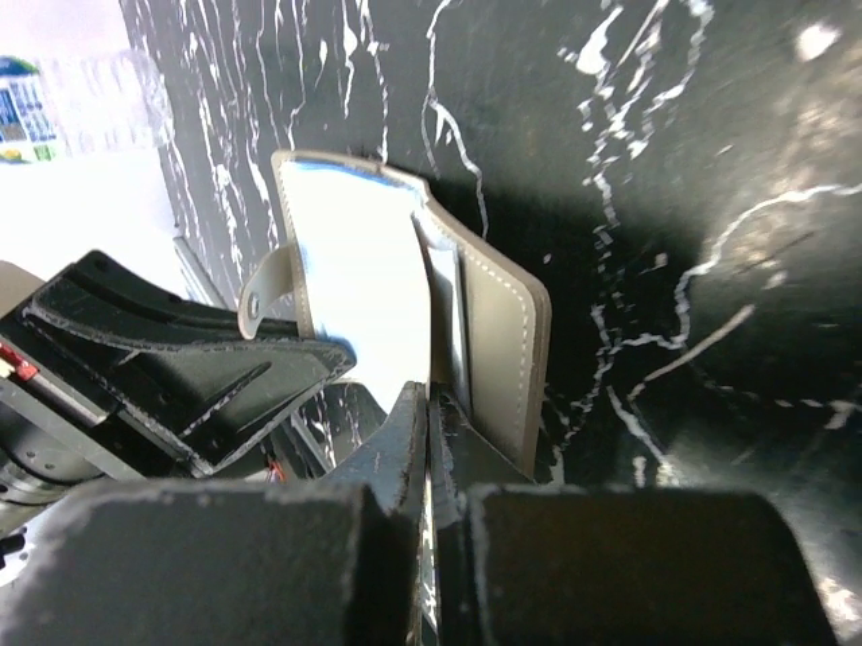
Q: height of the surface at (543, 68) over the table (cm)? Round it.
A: 0 centimetres.
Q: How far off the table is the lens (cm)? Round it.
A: 9 centimetres.
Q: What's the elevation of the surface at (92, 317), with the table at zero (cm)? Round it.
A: 10 centimetres.
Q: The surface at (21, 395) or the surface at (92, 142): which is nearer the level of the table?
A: The surface at (92, 142).
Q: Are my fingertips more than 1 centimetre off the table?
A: Yes.
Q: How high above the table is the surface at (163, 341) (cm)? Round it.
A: 8 centimetres.
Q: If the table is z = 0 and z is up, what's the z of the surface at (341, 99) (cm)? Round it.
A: 0 centimetres.
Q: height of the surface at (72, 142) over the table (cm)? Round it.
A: 7 centimetres.
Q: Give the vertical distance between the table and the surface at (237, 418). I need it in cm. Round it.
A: 6 centimetres.
